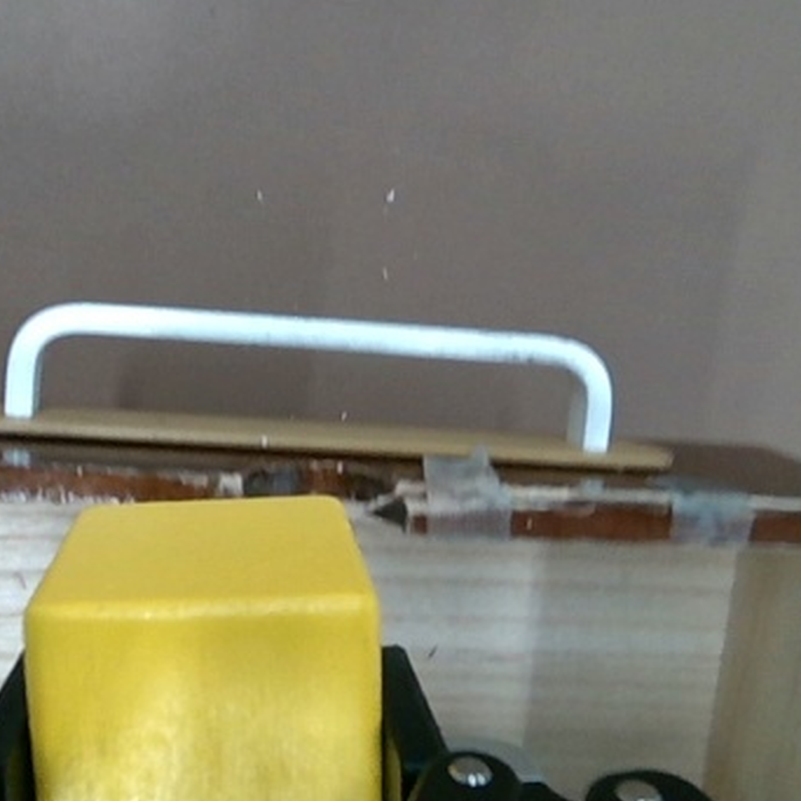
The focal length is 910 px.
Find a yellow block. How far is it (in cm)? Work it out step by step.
Location: (200, 703)
Endpoints: (29, 710), (381, 705)
Size in the image = √((381 - 29)² + (710 - 705)²) = 352 px
Actual size ≈ 4.9 cm
Distance = focal length · actual size / size in the image = 910 · 4.9 / 352 = 12.7 cm
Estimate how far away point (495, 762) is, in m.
0.115
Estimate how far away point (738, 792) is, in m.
0.288
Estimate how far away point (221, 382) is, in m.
0.394
